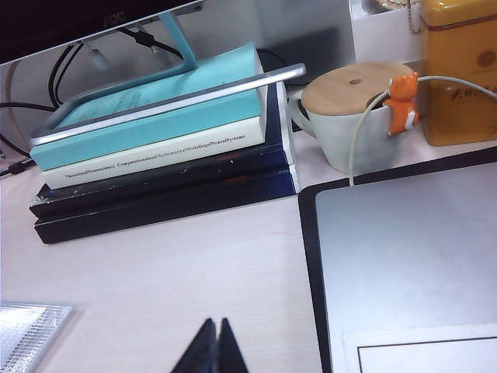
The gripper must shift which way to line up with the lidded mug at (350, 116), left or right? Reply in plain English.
For alignment with the lidded mug at (350, 116), the direction of travel is right.
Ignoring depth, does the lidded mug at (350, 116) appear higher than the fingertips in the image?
Yes.
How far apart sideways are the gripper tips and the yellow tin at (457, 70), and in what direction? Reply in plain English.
Lining my fingers up with the yellow tin at (457, 70) takes a sideways move of 17.9 cm to the right.
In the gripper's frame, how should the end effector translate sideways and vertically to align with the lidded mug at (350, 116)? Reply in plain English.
Aligning the claw with the lidded mug at (350, 116) in the end effector's frame takes 8.7 cm to the right and 2.6 cm down.
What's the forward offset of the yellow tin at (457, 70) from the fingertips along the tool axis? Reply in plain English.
Counting only the direction the gripper points, the yellow tin at (457, 70) is ahead of the jaw tips by 25.3 cm.
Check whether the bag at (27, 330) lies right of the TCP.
no
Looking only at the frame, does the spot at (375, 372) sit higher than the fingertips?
No.
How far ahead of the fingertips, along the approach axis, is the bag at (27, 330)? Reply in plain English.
Along the tool axis, the bag at (27, 330) sits beyond the tool tip by 12.3 cm.
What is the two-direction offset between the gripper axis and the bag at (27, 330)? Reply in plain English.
To line the gripper up with the bag at (27, 330) in its own frame, it should move 18.3 cm to the left and 17.7 cm down.
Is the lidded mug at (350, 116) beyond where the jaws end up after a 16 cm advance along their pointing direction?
yes
